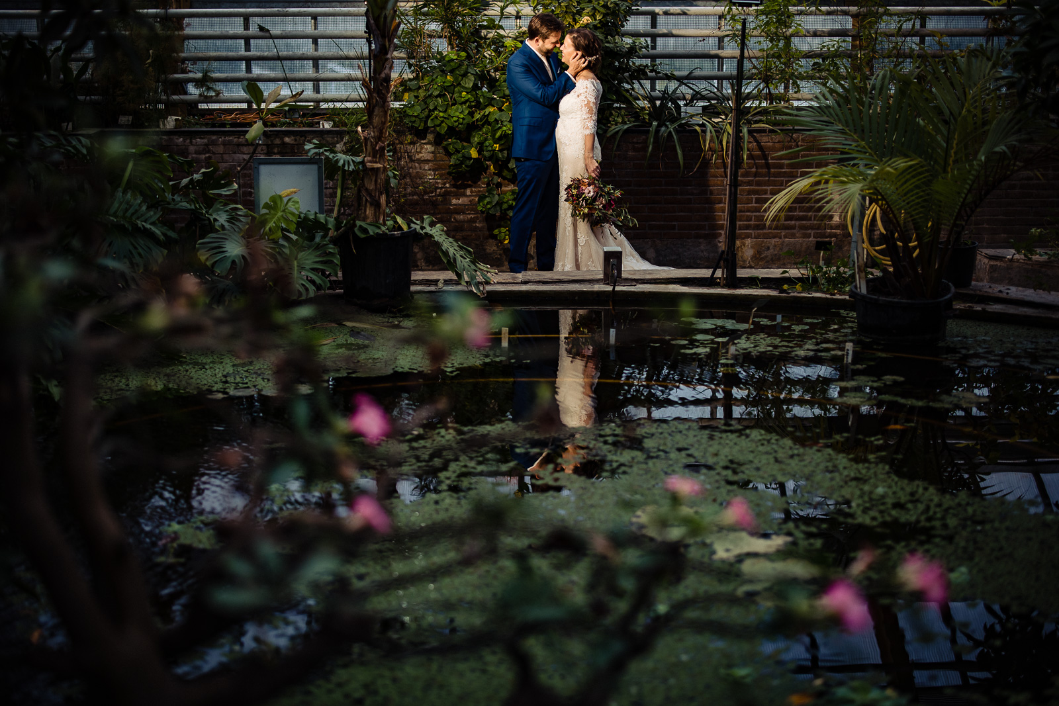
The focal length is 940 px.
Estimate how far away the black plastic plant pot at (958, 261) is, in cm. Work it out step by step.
Edges: (966, 240), (957, 287)
Real size ~ 33.9 cm
Size in the image = sqrt((966 - 957)**2 + (287 - 240)**2) = 48 px
Distance from the camera = focal length * real size / size in the image = 940 * 33.9 / 48 = 663.9 cm
